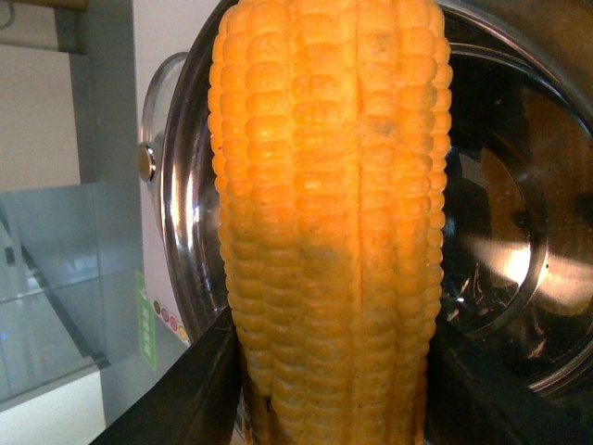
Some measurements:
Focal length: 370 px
Q: Judging by depth only, is point (x=466, y=413) nearer to the viewer than point (x=218, y=291)?
A: yes
Q: Check whether the distance from the camera to point (x=356, y=256) is below 1 inch.
A: no
Q: Depth estimate for point (x=411, y=120), please.
A: about 2.5 inches
Q: the depth at point (x=364, y=51)?
A: about 2.4 inches
Q: Estimate the true distance between point (x=364, y=51) and point (x=411, y=120).
A: about 0.6 inches
Q: does point (x=267, y=36) sit further than 2 inches away from the lens
A: yes
